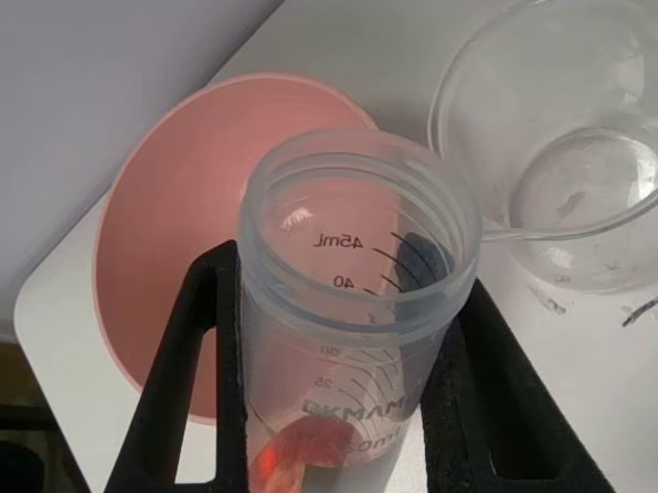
<question>Need depth of the point at (x=179, y=154) from the camera. Report lengths in cm.</question>
<answer>33.7</answer>
<question>which one is more distant the point at (x=321, y=33) or the point at (x=560, y=110)</question>
<answer>point at (x=321, y=33)</answer>
<question>In this picture, how far from the camera is the point at (x=592, y=142)? Report lengths in cm.</question>
<answer>32.1</answer>
<question>How much is the distance from the point at (x=560, y=110) to the point at (x=592, y=142)? Report lengths in cm.</question>
<answer>2.0</answer>
